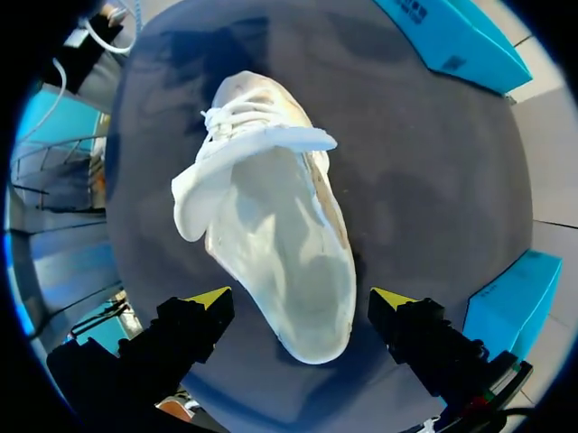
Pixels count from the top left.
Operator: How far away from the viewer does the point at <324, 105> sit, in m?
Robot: 0.205 m
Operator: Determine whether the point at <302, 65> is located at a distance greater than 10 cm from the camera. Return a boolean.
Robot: true
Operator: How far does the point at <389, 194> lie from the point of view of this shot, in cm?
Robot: 21.3 cm
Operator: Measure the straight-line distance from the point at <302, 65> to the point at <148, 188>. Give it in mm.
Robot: 290 mm
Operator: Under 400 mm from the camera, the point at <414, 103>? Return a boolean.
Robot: true
